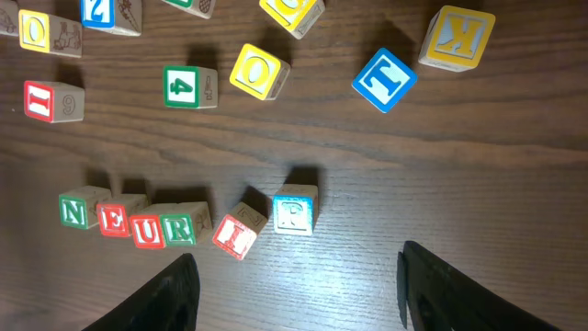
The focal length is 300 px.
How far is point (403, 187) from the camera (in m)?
0.229
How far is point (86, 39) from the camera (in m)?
0.263
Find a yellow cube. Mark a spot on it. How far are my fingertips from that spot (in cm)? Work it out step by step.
Where the fingertips would meet: pixel (290, 273), depth ~ 9.5 cm
Yellow cube: pixel (260, 73), depth ~ 20.5 cm
Ahead = object depth - fingertip depth = 20.5 - 9.5 = 11.0 cm
Right of the fingertips ~ -2.1 cm
Down from the fingertips ~ -9.7 cm
Straight-line distance = sqrt(ahead**2 + right**2 + down**2) = sqrt(11.0**2 + (-2.1)**2 + (-9.7)**2) = 14.8 cm
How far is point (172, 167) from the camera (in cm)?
27.1
